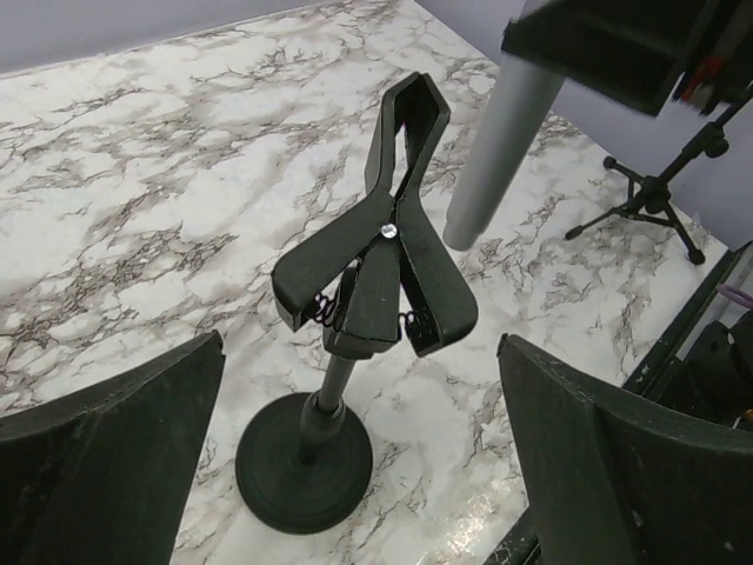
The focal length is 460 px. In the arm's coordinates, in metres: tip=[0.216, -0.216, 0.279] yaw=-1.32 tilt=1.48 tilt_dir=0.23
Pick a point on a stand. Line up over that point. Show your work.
Stand: at (304, 462)
Spot straight below the gripper: (359, 346)
Error right in the image: about 0.000 m
Error up in the image: about 0.022 m, ignoring height (the point only appears below the landing spot because of the viewpoint)
Image right, in the arm's axes = (cos(yaw), sin(yaw)) = (cos(-1.32), sin(-1.32)) = (0.248, -0.969)
Image up, in the arm's axes = (-sin(yaw), cos(yaw)) = (0.969, 0.248)
Move = error right * image right + error up * image up = 0.000 * (0.248, -0.969) + 0.022 * (0.969, 0.248) = (0.021, 0.005) m
Target = tip + move = (0.216, -0.216) + (0.021, 0.005) = (0.237, -0.211) m
Length of the move = sqrt(0.021^2 + 0.005^2) = 0.022 m
Already lined up (within 0.02 m)? 0.022 >= 0.02, so no
